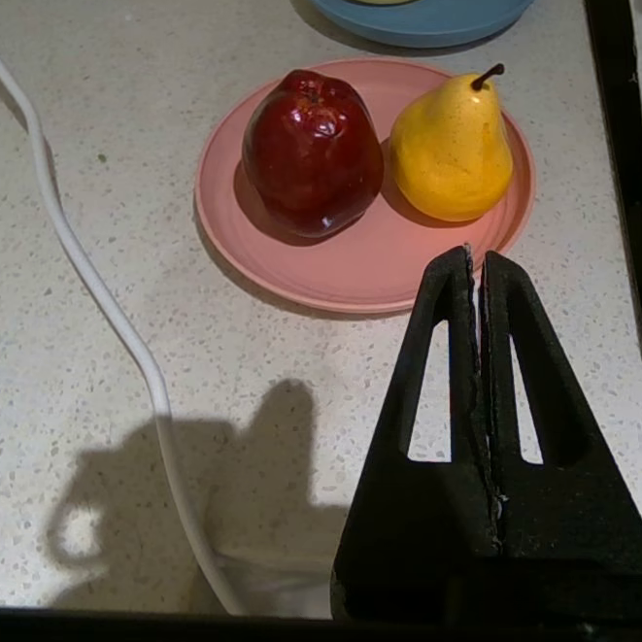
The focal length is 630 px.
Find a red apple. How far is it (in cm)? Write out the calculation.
Pixel: (312, 157)
Opposite edges: (274, 89), (355, 220)
Span in the image = √((355 − 274)² + (220 − 89)²) = 154 px
True span ≈ 7.4 cm
Depth = focal length × true span / span in the image = 630 × 7.4 / 154 = 30.3 cm
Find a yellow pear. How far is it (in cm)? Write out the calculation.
Pixel: (450, 140)
Opposite edges: (444, 82), (458, 220)
Span in the image = √((458 − 444)² + (220 − 82)²) = 139 px
True span ≈ 7.2 cm
Depth = focal length × true span / span in the image = 630 × 7.2 / 139 = 32.6 cm
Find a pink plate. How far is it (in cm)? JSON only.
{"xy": [351, 274], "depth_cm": 33.3}
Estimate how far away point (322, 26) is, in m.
0.44
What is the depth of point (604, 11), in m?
0.47
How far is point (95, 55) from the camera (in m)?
0.42
